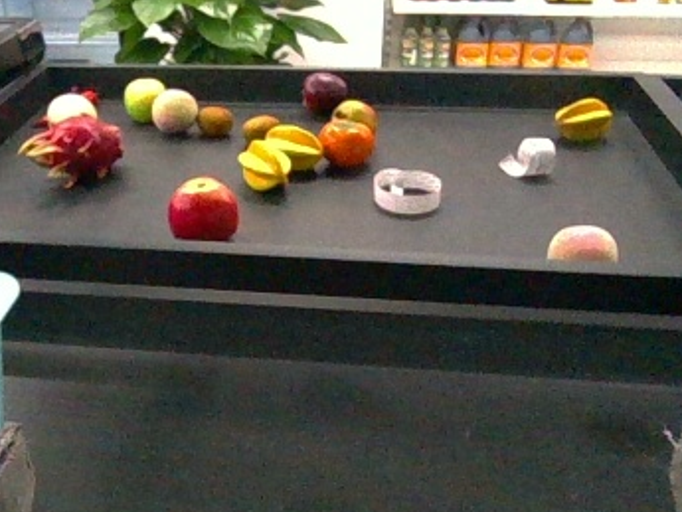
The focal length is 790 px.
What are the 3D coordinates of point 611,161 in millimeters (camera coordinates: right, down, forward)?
(444, -156, 1342)

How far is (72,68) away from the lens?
1.532 m

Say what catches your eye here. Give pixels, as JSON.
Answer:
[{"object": "display tray", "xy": [485, 246]}]

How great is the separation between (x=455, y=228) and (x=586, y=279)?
0.256 meters

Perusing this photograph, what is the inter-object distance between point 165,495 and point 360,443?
0.608ft

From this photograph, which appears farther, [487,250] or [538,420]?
[487,250]

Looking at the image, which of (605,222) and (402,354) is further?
(605,222)

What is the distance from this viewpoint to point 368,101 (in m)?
1.565

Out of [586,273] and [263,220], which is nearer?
[586,273]

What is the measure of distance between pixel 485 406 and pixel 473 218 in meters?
0.429

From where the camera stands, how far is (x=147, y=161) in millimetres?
1302

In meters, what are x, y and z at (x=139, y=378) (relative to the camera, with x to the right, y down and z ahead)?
(-0.210, 0.127, 0.801)

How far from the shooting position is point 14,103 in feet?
4.516

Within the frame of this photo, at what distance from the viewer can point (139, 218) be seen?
112.9 centimetres

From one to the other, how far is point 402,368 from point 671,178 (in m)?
0.685

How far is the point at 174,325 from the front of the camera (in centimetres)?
83.0

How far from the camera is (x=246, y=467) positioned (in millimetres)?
702

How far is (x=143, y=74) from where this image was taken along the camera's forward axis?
5.089ft
